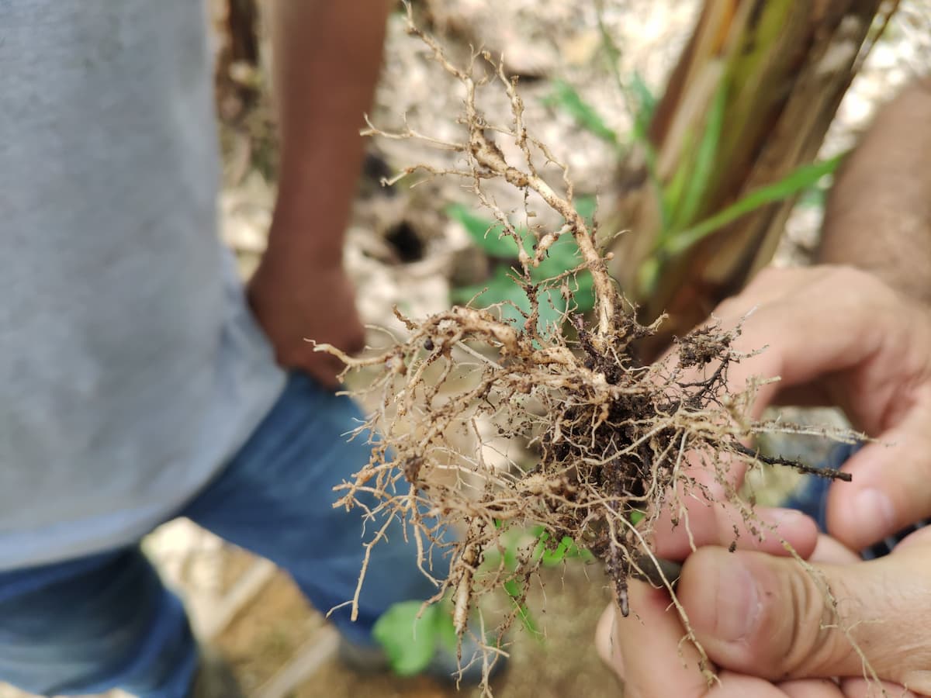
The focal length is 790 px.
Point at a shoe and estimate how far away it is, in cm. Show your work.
Position in the image: (433, 669)
Edge pixels: (338, 654), (503, 667)
Size in the image = √((503 - 338)² + (667 - 654)²) = 166 px
Real size ≈ 18.1 cm
Depth = focal length × real size / size in the image = 790 × 18.1 / 166 = 86.1 cm
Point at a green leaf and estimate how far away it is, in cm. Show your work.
Position in the image: (752, 204)
Edge pixels: (661, 248), (842, 157)
Size in the image = √((842 - 661)² + (248 - 157)²) = 203 px
Real size ≈ 15.7 cm
Depth = focal length × real size / size in the image = 790 × 15.7 / 203 = 61.1 cm
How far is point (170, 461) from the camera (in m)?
0.593
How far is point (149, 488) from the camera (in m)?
0.586
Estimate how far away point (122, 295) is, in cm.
53.0
